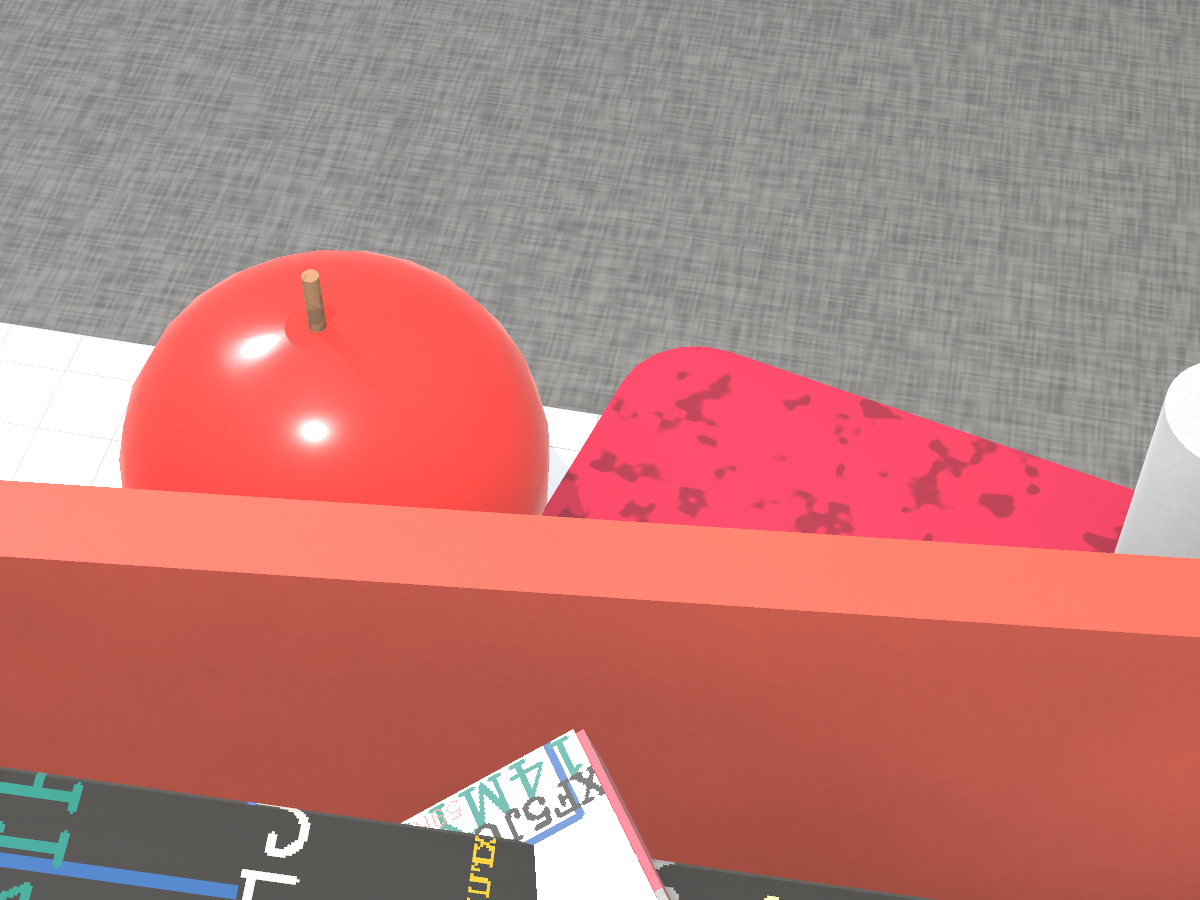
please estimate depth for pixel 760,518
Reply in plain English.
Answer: Depth: 34.5 cm.
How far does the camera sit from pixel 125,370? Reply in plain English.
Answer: Around 36.7 cm.
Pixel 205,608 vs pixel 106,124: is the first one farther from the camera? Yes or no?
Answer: No
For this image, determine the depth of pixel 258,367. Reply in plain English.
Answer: Maybe 28.8 cm.
